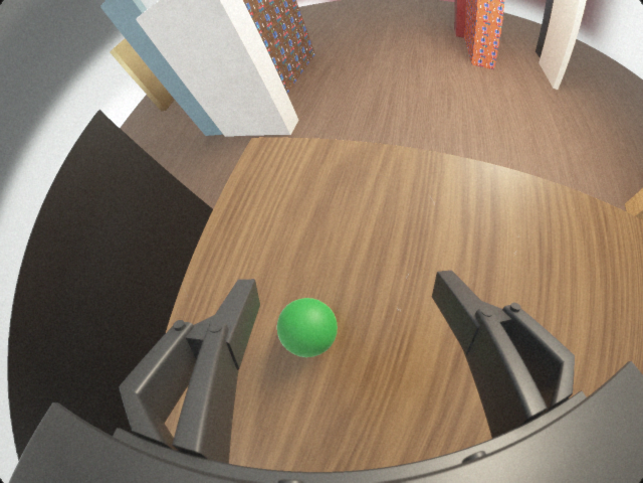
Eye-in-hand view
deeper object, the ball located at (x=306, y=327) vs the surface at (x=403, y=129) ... surface at (x=403, y=129)
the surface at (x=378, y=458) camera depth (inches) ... 5.3
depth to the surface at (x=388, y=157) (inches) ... 9.1
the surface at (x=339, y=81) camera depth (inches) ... 64.4
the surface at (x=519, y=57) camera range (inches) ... 53.5
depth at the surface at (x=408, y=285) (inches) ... 7.2
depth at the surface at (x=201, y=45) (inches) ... 35.7
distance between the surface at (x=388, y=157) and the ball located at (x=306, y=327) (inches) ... 6.9
